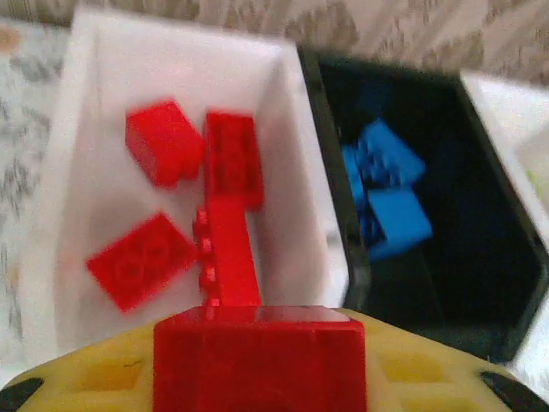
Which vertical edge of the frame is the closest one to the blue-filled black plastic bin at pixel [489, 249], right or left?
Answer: Right.
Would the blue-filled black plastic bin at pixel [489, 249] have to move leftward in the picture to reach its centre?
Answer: Yes.
